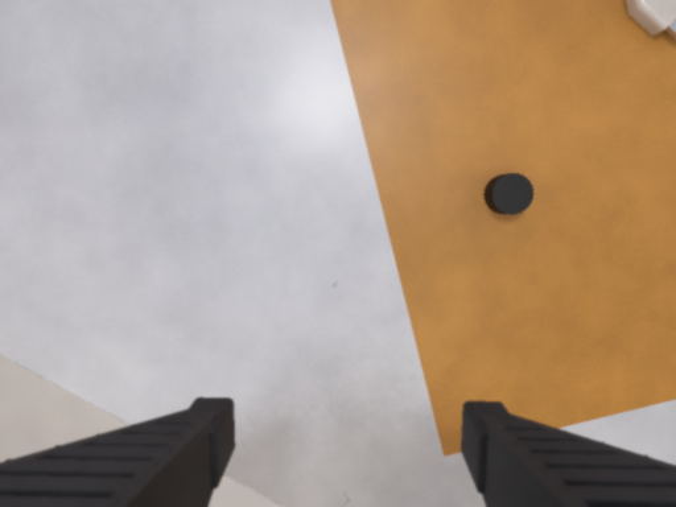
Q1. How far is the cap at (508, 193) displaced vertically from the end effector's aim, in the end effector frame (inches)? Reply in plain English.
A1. Roughly 1.9 inches up.

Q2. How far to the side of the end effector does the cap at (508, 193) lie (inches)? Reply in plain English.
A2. Best guess: 2.7 inches right.

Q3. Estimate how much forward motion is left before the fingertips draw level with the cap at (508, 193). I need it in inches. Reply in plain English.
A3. The cap at (508, 193) is 4.3 inches ahead.

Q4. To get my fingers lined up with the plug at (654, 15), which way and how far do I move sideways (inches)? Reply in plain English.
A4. 4.9 inches right or so.

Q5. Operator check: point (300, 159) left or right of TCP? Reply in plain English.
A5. For point (300, 159), it's left.

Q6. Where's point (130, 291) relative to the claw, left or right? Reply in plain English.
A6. Left, that's it.

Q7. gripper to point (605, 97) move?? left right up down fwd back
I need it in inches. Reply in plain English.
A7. You'd move 4.4 inches right, 3.5 inches up and 4.9 inches forward.

